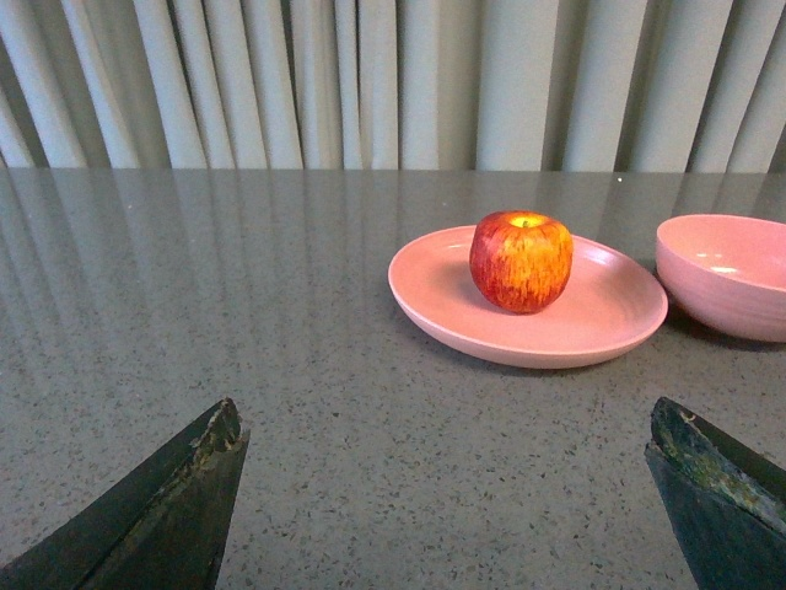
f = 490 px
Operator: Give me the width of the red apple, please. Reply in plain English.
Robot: roughly 6.8 centimeters
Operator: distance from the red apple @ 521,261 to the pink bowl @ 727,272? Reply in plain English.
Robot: roughly 20.0 centimeters
